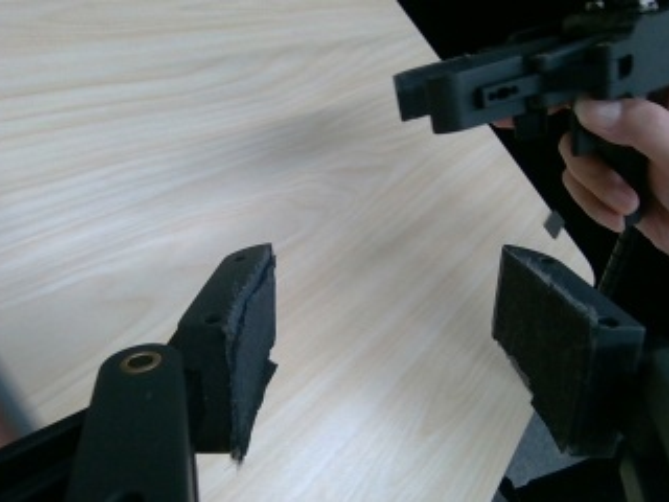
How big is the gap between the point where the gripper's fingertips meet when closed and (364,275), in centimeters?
21.8

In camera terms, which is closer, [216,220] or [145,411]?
[145,411]

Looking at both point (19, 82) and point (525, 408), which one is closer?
point (19, 82)

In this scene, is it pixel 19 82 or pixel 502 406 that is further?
pixel 502 406

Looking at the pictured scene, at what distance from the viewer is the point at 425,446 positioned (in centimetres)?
29.6

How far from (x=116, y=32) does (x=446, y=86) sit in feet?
0.785

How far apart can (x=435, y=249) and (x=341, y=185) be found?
0.327ft

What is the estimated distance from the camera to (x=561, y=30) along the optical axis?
0.224 meters

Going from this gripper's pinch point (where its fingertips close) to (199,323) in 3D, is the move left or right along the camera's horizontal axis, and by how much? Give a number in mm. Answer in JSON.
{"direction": "left", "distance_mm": 34}

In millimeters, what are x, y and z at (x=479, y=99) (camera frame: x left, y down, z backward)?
(-60, -62, -185)

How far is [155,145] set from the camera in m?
0.284

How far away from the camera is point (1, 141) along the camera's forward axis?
0.236 m

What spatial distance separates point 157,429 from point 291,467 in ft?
0.698

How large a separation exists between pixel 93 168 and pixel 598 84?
0.835 feet

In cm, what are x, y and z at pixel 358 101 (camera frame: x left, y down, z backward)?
(-2.2, -13.7, -41.7)

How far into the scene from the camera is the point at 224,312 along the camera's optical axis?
0.246ft

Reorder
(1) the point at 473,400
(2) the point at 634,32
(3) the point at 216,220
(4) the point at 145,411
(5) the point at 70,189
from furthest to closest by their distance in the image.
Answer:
(1) the point at 473,400 → (3) the point at 216,220 → (5) the point at 70,189 → (2) the point at 634,32 → (4) the point at 145,411

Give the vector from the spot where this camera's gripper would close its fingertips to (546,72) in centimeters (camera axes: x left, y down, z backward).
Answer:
(-7.4, -8.1, -6.9)

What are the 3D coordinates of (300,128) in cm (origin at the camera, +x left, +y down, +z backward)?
(2.7, -9.7, -36.1)

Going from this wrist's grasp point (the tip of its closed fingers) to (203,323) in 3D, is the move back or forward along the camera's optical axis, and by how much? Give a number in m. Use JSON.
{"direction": "back", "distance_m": 0.041}

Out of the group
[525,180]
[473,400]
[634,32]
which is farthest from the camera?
[525,180]

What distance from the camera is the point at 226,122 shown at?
32.3 cm

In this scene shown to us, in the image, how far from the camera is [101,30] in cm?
29.9

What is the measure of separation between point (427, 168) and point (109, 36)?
278 millimetres

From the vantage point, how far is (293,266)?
30.1 cm

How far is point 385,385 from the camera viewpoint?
30.0cm

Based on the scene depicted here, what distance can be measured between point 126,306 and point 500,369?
284mm
